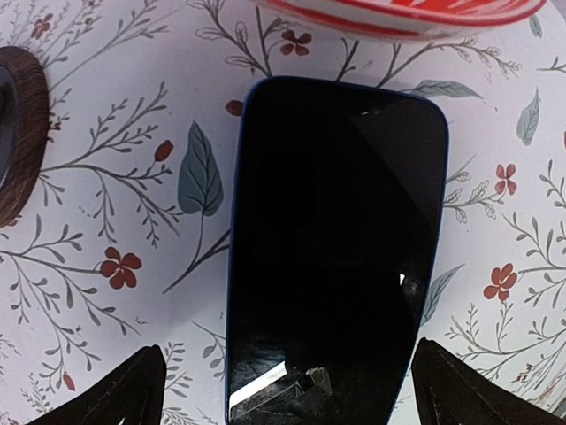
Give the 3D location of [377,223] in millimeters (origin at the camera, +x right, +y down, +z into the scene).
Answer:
(31, 4, 98)

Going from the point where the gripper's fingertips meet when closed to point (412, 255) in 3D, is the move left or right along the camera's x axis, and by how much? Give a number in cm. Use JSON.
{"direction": "right", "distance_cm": 4.4}

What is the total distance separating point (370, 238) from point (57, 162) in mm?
128

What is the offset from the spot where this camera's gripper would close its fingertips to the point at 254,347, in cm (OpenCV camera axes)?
(-1.2, -0.2, 0.9)

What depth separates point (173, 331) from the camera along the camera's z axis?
0.108m

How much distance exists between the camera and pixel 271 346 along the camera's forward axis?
103 mm

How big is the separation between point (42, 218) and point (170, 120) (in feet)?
0.245

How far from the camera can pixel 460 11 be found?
9.6cm

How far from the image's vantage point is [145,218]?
104 mm

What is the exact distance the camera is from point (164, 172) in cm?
10.3

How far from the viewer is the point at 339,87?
3.68 inches

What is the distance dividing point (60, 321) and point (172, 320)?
6.1cm

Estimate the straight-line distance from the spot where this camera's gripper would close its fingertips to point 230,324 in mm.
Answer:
25

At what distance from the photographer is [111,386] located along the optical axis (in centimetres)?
6.3

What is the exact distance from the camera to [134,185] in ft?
0.338

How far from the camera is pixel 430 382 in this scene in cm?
8.0

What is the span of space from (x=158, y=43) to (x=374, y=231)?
4.23 inches

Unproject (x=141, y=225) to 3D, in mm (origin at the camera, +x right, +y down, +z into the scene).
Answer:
(-53, 5, 104)

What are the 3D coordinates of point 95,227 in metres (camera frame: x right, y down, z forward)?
(-0.075, 0.007, 0.104)

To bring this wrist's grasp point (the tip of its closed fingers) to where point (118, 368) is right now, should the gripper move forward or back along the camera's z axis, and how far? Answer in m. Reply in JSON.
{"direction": "back", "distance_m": 0.021}

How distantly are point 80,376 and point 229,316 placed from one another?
0.307ft

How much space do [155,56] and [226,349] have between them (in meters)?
0.115
